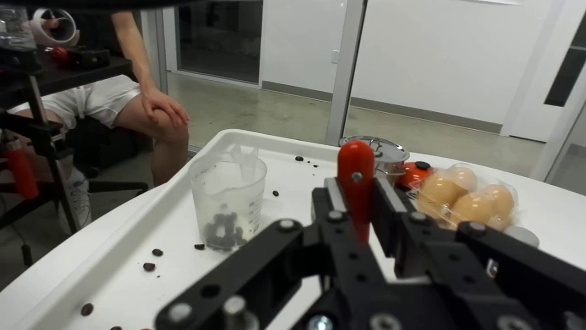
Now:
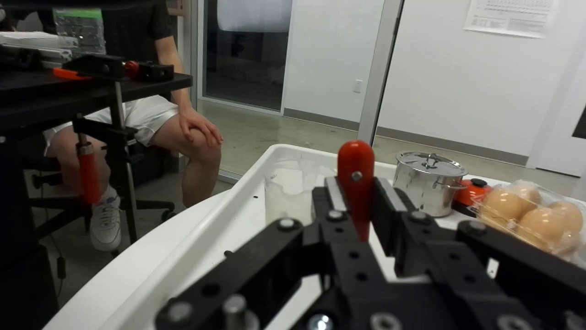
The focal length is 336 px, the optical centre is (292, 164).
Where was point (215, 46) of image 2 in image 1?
[189, 15]
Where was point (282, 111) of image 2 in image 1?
[260, 84]
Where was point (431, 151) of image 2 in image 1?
[409, 121]
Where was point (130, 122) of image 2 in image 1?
[91, 103]
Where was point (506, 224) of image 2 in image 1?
[440, 210]
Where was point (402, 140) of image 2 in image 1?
[380, 111]
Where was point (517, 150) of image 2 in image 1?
[491, 118]
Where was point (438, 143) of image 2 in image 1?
[413, 113]
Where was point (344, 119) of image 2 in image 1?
[323, 91]
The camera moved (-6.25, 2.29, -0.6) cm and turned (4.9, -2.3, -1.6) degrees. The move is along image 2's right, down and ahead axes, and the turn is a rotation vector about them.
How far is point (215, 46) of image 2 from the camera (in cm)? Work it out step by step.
In image 1: (189, 15)
Lens distortion: small
Corrected for the turn = (189, 15) rotated by (-4.9, 2.3, 1.6) degrees = (210, 47)
Parallax in x = 210 - 215 = -5 px, too small to triangulate
Estimated depth ≈ 325.7 cm
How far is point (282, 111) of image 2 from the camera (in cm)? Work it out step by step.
In image 1: (260, 84)
Lens distortion: small
Corrected for the turn = (260, 84) rotated by (-4.9, 2.3, 1.6) degrees = (276, 113)
Parallax in x = 276 - 282 = -6 px, too small to triangulate
Estimated depth ≈ 322.9 cm
